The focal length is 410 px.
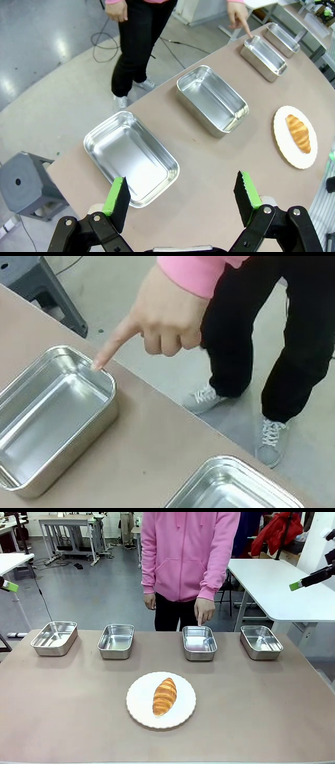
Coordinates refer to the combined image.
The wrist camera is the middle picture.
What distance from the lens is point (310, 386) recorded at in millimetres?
1200

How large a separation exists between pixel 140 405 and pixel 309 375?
0.74 m

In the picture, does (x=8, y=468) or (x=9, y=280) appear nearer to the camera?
(x=8, y=468)

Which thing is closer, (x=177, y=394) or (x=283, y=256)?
(x=283, y=256)

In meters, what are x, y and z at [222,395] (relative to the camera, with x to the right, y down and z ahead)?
(0.204, 0.047, 1.532)

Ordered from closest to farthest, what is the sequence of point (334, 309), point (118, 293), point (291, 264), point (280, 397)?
point (291, 264), point (334, 309), point (280, 397), point (118, 293)

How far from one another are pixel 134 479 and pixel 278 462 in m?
1.03

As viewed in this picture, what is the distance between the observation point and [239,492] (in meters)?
0.44

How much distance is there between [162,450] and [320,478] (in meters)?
1.04

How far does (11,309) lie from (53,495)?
0.35 meters

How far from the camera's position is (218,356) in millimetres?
1262

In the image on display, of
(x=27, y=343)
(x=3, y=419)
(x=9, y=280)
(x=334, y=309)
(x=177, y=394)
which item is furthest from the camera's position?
(x=177, y=394)

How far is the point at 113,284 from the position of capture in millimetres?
2044

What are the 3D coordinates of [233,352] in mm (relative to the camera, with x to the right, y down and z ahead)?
(200, -91, 1242)

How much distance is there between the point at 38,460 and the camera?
506 mm

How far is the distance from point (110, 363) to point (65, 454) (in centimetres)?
16.3

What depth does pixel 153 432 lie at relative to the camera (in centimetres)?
50.7

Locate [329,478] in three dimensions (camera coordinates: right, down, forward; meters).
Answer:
(0.571, 0.327, 1.342)

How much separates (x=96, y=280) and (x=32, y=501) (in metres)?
1.75

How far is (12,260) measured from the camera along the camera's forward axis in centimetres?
152.0

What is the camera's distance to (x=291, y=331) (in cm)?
99.2

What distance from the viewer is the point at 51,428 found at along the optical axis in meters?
0.53
